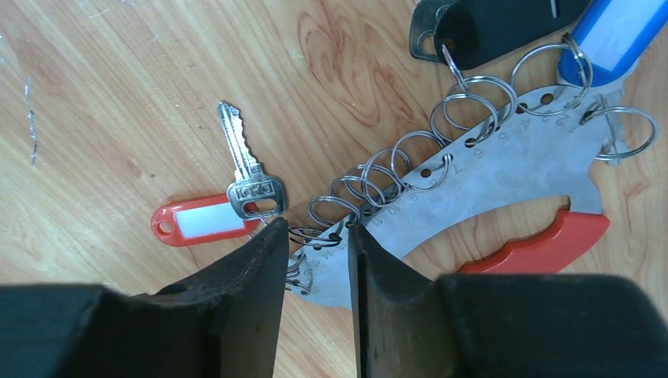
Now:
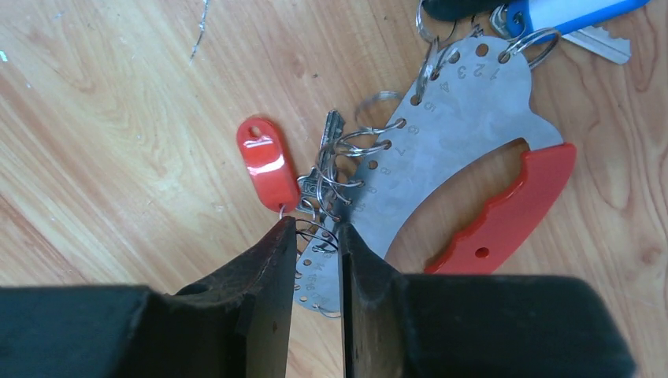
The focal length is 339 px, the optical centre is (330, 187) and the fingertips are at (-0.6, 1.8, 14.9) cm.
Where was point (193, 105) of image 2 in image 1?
[48, 202]
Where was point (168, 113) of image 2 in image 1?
[27, 209]
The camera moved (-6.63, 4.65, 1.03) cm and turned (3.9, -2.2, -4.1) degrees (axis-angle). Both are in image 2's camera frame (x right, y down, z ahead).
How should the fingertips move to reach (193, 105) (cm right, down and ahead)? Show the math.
In image 1: (48, 202)
Lens distortion: small
Without the rotation = (48, 202) rotated by (-3.9, 2.2, 4.1) degrees = (67, 205)
Disparity in x = 67 - 193 = -126 px
Pixels from centre = 67 - 330 = -263 px
Depth = (focal length * move right - pixels from centre * move ahead) / disparity = (339 * (-6.63) - (-263) * 1.03) / (-126) = (-2247.57 - (-270.89)) / (-126) = -1976.68 / (-126) = 15.7 cm
Right of the camera = (x - centre x) * depth / focal length = (193 - 330) * 15.7 / 339 = -6.3 cm
Down from the camera = (y - centre y) * depth / focal length = (105 - 187) * 15.7 / 339 = -3.8 cm
Offset = (right, down, depth) - fingertips = (-6.3, -3.8, 15.7) - (-0.6, 1.8, 14.9) = (-5.7, -5.6, 0.8) cm
If I closed now, would that point be between the fingertips? no
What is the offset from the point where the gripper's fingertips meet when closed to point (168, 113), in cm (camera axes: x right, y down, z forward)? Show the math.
In image 1: (27, 209)
Lens distortion: small
Without the rotation = (27, 209) rotated by (-3.9, 2.2, 4.1) degrees = (47, 210)
Disparity in x = 47 - 168 = -121 px
Pixels from centre = 47 - 330 = -283 px
Depth = (focal length * move right - pixels from centre * move ahead) / disparity = (339 * (-6.63) - (-283) * 1.03) / (-121) = (-2247.57 - (-291.49)) / (-121) = -1956.08 / (-121) = 16.2 cm
Right of the camera = (x - centre x) * depth / focal length = (168 - 330) * 16.2 / 339 = -7.7 cm
Down from the camera = (y - centre y) * depth / focal length = (113 - 187) * 16.2 / 339 = -3.5 cm
Offset = (right, down, depth) - fingertips = (-7.7, -3.5, 16.2) - (-0.6, 1.8, 14.9) = (-7.1, -5.3, 1.3) cm
If I closed now, would that point be between the fingertips? no
